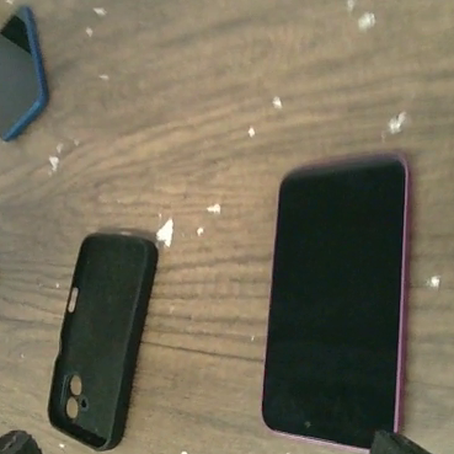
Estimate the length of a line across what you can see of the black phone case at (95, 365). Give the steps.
Actual size ~ 15.3 cm
Edge pixels: (80, 441), (121, 235)
Apparent size = sqrt((121 - 80)**2 + (441 - 235)**2) = 210 px
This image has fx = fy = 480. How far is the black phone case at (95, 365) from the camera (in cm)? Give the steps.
Depth = focal length * actual size / apparent size = 480 * 15.3 / 210 = 35.0 cm
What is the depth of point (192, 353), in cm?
30.6
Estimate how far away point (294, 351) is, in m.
0.252
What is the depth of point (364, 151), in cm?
25.4
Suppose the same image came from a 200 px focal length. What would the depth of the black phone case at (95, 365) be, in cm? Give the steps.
Depth = focal length * actual size / apparent size = 200 * 15.3 / 210 = 14.6 cm
